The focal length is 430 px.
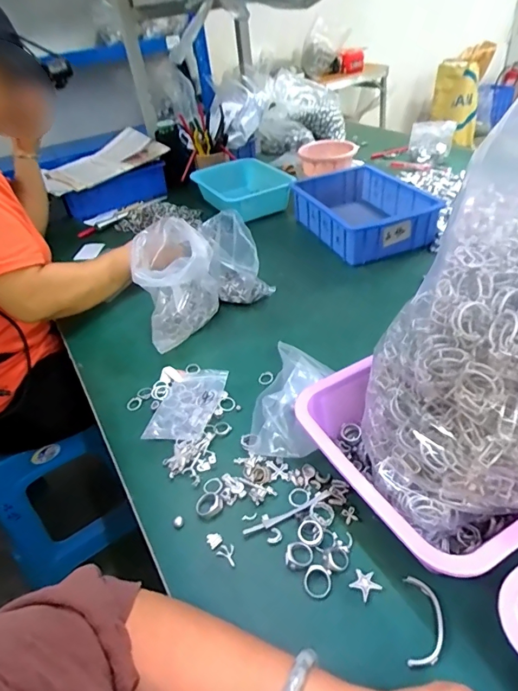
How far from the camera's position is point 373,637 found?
0.34 m

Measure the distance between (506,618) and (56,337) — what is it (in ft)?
2.67

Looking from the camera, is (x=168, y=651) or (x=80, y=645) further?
(x=168, y=651)

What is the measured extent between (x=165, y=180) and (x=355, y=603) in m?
1.13

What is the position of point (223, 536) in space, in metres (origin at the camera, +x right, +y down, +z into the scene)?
(-0.035, 0.186, 0.418)

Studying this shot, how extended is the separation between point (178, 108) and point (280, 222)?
1.96m

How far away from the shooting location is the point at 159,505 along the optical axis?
451mm

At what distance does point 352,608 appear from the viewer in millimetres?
359

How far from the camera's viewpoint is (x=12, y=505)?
0.89 metres

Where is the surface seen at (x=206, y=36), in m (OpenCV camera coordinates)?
(-0.273, -1.616, 2.229)

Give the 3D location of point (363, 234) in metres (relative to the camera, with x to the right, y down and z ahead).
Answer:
(0.188, -0.200, 0.764)

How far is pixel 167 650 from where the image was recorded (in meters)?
0.30

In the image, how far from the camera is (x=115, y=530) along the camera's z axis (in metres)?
1.05

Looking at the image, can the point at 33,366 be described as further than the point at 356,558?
Yes

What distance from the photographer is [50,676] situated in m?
0.22

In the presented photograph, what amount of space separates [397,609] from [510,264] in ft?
0.94

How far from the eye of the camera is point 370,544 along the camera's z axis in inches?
15.73

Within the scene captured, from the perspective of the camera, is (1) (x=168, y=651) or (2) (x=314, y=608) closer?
(1) (x=168, y=651)

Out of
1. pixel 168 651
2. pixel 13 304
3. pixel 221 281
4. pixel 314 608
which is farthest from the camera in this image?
pixel 221 281

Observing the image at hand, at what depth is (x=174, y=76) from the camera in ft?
7.83

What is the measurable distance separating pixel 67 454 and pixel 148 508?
0.55 meters

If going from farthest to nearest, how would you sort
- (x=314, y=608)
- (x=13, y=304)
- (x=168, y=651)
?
(x=13, y=304)
(x=314, y=608)
(x=168, y=651)

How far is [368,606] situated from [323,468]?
13.7 centimetres
